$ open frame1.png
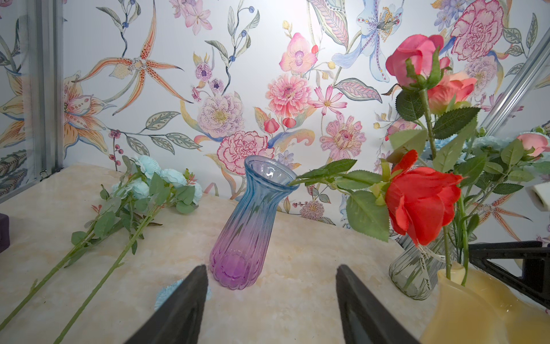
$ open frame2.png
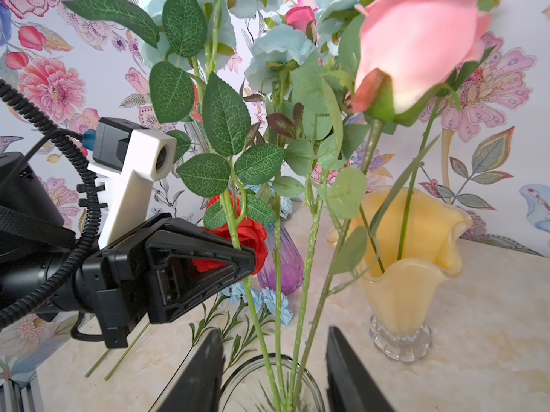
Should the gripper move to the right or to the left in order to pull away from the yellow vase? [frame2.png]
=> left
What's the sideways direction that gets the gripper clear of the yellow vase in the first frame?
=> left
